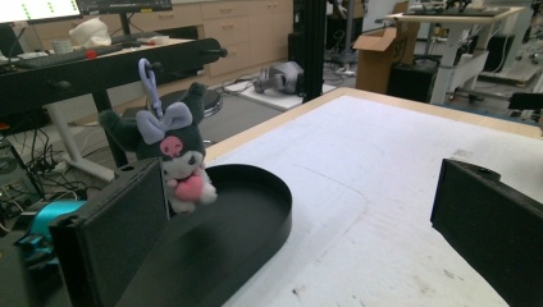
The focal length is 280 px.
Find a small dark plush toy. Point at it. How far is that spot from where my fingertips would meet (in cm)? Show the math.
Where the fingertips would meet: pixel (295, 171), depth: about 11.4 cm
Small dark plush toy: pixel (163, 136), depth: about 24.8 cm
Forward = object depth - fingertip depth = 24.8 - 11.4 = 13.4 cm
Right of the fingertips: about -10.7 cm
Down from the fingertips: about -2.3 cm
Total distance = sqrt(forward^2 + right^2 + down^2) = sqrt(13.4^2 + (-10.7)^2 + (-2.3)^2) = 17.3 cm
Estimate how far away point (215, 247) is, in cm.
29.8
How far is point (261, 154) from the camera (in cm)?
46.3
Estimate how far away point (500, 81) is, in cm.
265.4
